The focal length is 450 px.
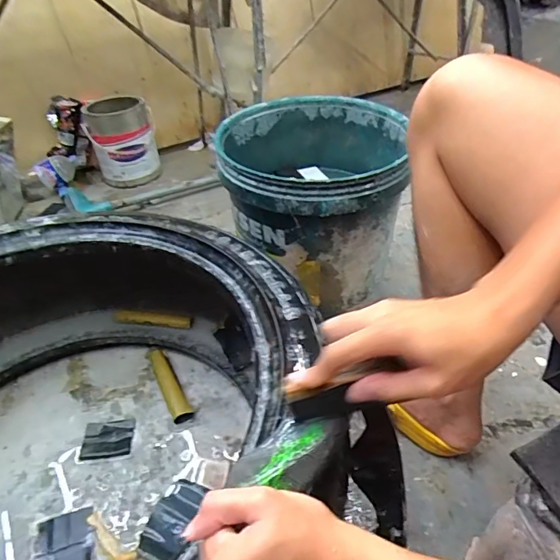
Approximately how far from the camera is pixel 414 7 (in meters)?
1.64

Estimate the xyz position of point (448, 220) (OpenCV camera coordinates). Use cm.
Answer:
(17.5, -6.2, 46.9)

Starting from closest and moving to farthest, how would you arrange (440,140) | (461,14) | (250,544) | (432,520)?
(250,544) → (440,140) → (432,520) → (461,14)

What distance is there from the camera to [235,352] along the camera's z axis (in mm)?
734

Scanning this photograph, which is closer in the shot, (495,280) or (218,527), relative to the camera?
(218,527)

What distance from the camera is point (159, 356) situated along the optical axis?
30.35 inches

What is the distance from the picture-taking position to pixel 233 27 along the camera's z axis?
1.25 m

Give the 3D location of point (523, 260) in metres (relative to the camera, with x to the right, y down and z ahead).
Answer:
(0.166, -0.013, 0.307)

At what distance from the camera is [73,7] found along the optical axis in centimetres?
100.1

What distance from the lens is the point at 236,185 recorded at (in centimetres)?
64.9

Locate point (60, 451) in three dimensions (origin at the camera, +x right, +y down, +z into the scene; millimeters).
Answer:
(-322, 251, 660)

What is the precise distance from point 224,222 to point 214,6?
635 millimetres

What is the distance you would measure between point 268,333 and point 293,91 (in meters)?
1.30

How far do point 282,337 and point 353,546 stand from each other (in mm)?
232

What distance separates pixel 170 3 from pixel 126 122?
31.8cm

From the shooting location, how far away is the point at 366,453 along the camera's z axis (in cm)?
48.9

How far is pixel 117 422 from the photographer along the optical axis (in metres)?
0.69

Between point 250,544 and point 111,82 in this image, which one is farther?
point 111,82

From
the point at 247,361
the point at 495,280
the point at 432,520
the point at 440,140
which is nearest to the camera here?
the point at 495,280

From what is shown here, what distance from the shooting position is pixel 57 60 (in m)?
1.17

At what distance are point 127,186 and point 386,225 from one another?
2.793ft

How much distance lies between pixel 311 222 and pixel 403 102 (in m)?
1.41
